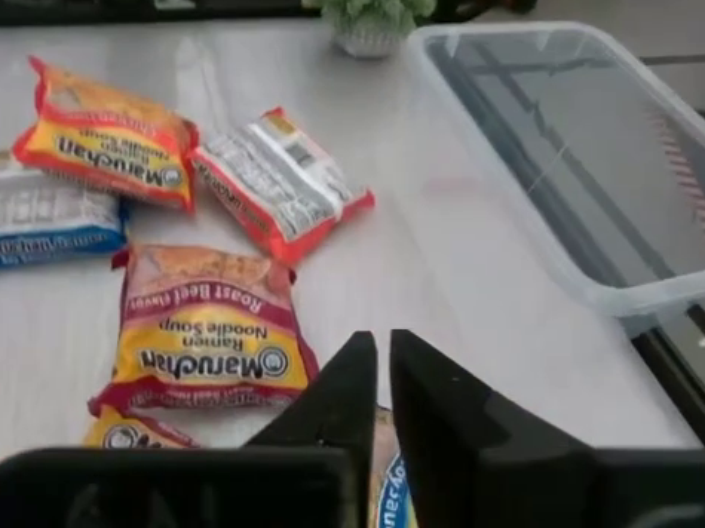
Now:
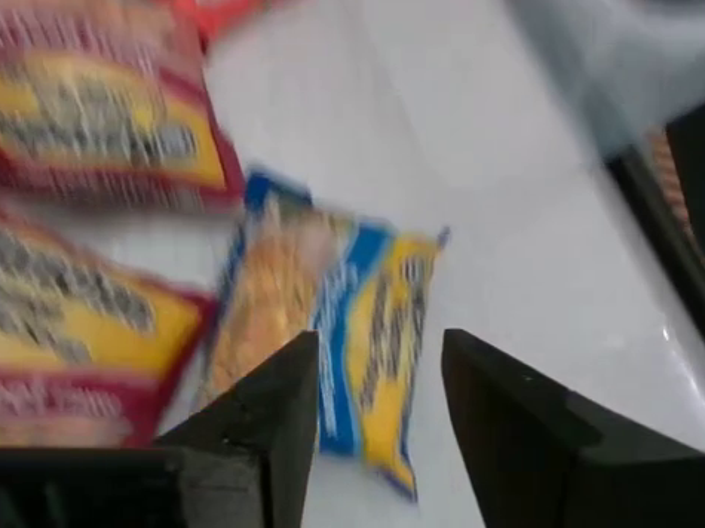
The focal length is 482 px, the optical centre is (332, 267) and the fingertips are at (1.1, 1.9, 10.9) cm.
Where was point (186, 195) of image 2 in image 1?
[281, 398]
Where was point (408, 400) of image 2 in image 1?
out of view
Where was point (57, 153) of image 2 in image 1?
[194, 379]
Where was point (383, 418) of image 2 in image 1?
out of view
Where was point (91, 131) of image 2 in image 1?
[216, 360]
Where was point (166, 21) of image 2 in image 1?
[267, 268]
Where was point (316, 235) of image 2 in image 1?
[381, 429]
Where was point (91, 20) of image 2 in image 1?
[217, 277]
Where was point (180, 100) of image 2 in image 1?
[276, 328]
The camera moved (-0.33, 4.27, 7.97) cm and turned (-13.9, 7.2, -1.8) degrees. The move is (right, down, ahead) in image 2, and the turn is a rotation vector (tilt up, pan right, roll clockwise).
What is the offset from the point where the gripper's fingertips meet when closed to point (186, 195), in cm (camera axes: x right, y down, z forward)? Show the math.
Match in image 1: (281, 398)
Lens distortion: small
With the camera's turn undone = (281, 398) rotated by (13.9, -7.2, 1.8) degrees = (219, 277)
Disparity in y = 277 - 195 = 82 px
Pixels from centre = 277 - 267 = 10 px
Depth = (focal length * move down - pixels from centre * move ahead) / disparity = (482 * 4.27 - 10 * 7.97) / 82 = (2058.14 - 79.7) / 82 = 1978.44 / 82 = 24.1 cm
Right of the camera = (x - centre x) * depth / focal length = (186 - 332) * 24.1 / 482 = -7.3 cm
Down from the camera = (y - centre y) * depth / focal length = (195 - 267) * 24.1 / 482 = -3.6 cm
From the fingertips = (right, down, depth) - fingertips = (-7.3, -3.6, 24.1) - (1.1, 1.9, 10.9) = (-8.4, -5.5, 13.2) cm
Would the fingertips close on that exact spot? no
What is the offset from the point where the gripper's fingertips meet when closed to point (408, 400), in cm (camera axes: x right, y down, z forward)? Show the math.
Match in image 1: out of view, so can't triangulate
Estimated depth ~ 21.7 cm
Right of the camera = (x - centre x) * depth / focal length = (408 - 332) * 21.7 / 482 = 3.4 cm
Down from the camera = (y - centre y) * depth / focal length = (400 - 267) * 21.7 / 482 = 6.0 cm
From the fingertips = (right, down, depth) - fingertips = (3.4, 6.0, 21.7) - (1.1, 1.9, 10.9) = (2.3, 4.1, 10.8) cm
Would the fingertips close on that exact spot? no
